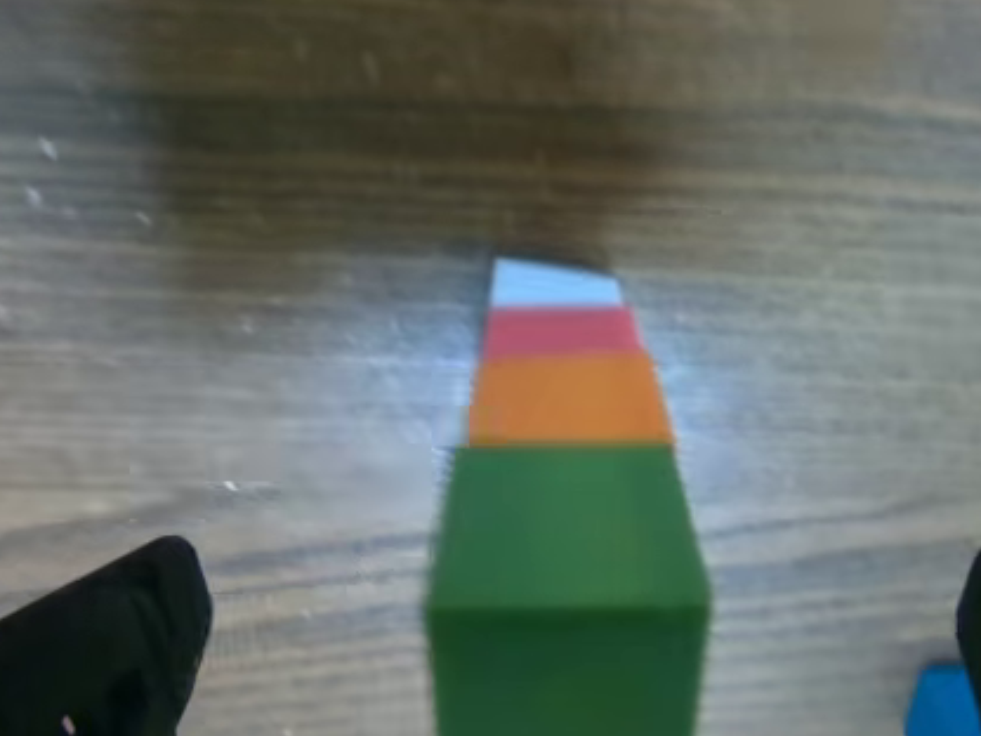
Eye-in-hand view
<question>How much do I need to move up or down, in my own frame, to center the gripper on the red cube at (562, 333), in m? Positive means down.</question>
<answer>-0.018</answer>
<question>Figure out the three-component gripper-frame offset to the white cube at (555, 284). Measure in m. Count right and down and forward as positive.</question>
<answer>(-0.007, -0.009, 0.075)</answer>
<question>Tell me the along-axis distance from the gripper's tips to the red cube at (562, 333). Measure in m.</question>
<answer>0.035</answer>
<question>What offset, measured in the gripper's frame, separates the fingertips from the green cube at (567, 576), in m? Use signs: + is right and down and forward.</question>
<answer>(-0.001, -0.022, -0.021)</answer>
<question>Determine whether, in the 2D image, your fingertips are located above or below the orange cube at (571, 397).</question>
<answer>below</answer>
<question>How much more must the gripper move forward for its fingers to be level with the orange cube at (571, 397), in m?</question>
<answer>0.013</answer>
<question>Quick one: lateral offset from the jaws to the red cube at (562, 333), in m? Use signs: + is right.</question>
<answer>-0.004</answer>
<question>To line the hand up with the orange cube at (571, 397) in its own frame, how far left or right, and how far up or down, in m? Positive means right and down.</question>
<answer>(-0.001, -0.020)</answer>
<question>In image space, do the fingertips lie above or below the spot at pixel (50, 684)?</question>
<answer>above</answer>
